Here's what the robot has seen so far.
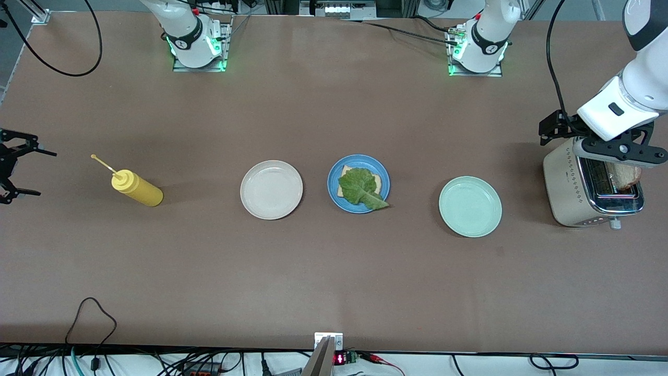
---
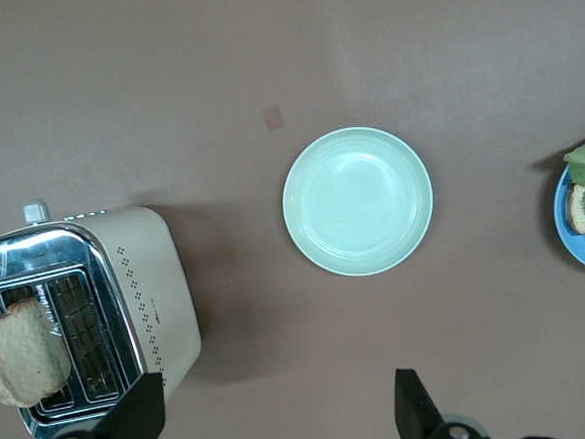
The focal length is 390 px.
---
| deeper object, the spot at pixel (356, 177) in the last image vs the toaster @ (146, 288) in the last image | The spot at pixel (356, 177) in the last image. |
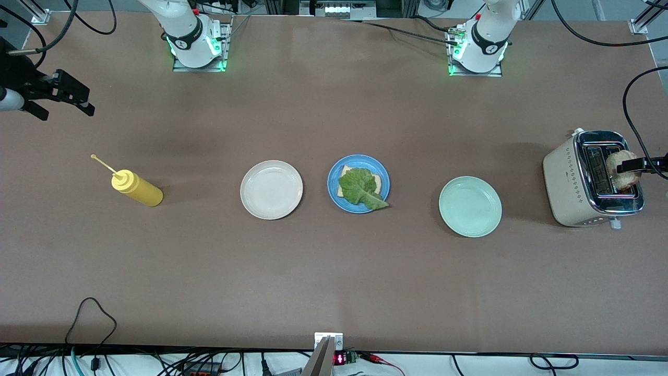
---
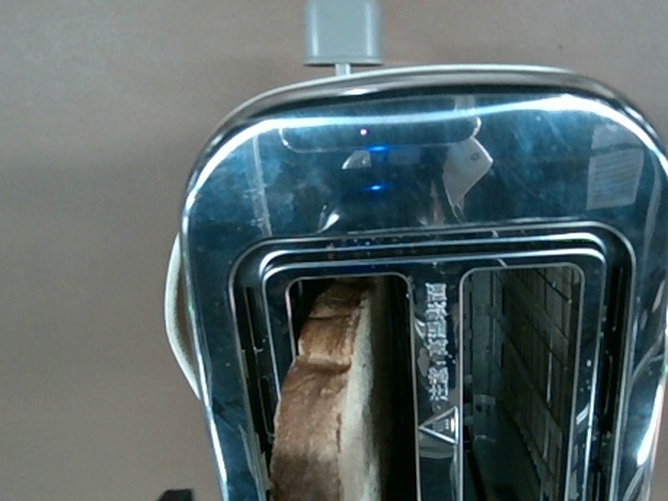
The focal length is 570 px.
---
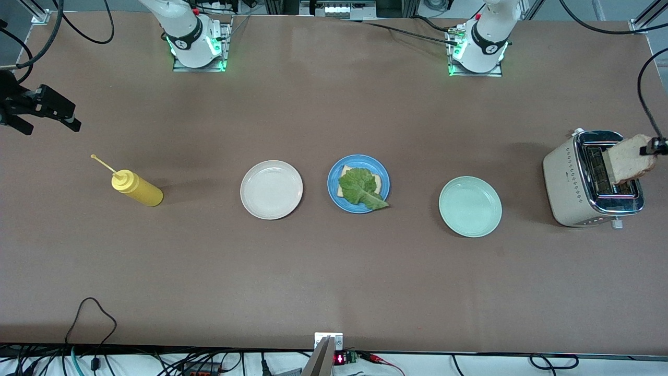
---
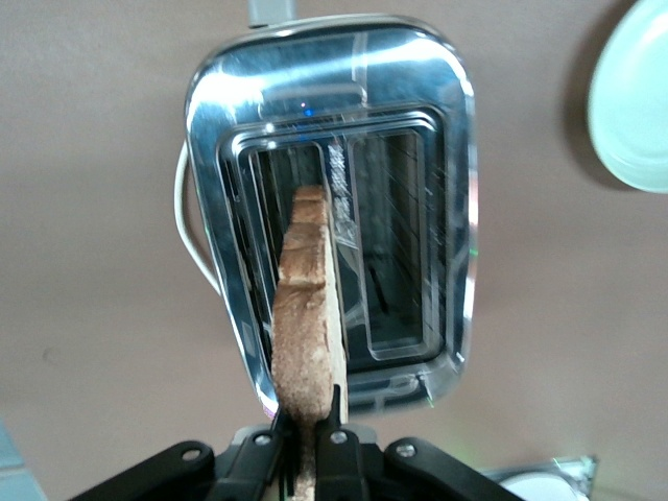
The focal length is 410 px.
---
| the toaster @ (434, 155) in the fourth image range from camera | 6.0 in. |
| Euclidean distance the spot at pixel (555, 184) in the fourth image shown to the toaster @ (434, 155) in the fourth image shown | 1.4 in. |
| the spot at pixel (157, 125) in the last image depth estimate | 14.3 in. |
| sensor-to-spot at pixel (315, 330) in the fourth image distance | 6.8 in. |
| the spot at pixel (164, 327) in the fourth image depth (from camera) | 14.6 in. |
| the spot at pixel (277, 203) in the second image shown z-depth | 21.8 in. |
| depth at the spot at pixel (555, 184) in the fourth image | 6.0 in. |
